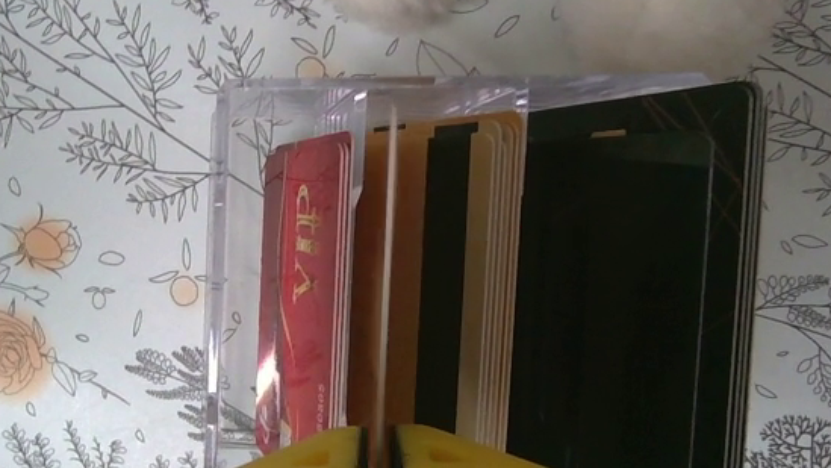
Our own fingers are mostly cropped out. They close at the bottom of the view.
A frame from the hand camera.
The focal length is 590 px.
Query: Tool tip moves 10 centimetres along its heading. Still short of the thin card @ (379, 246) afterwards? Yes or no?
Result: No
